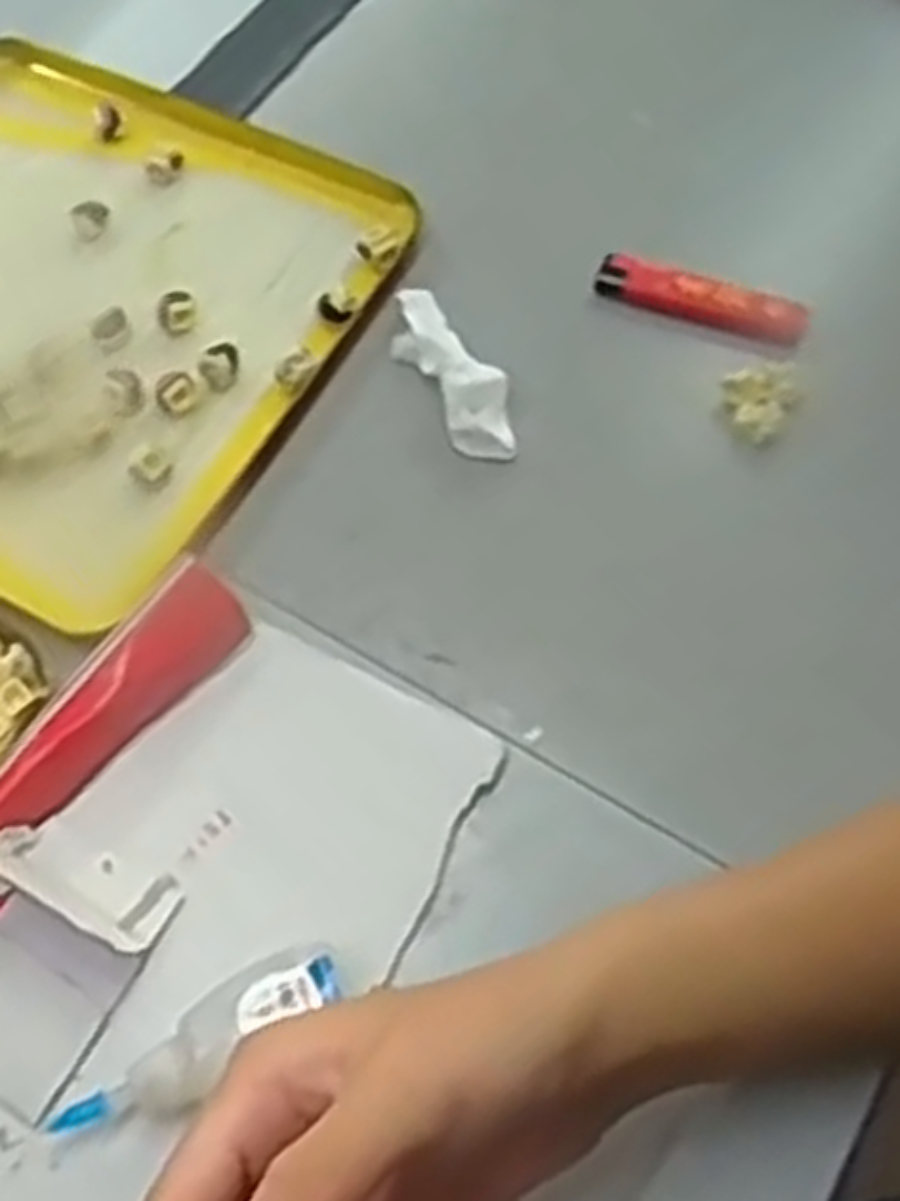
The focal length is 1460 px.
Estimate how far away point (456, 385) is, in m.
0.556
